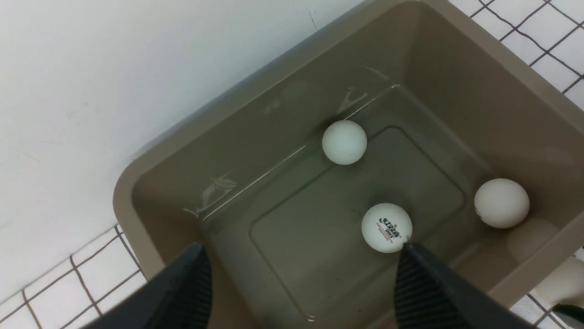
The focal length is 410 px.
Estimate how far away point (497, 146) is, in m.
0.354
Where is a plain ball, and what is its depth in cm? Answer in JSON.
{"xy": [502, 198], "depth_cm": 33.5}
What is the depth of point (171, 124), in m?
0.325
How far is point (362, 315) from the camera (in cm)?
33.6
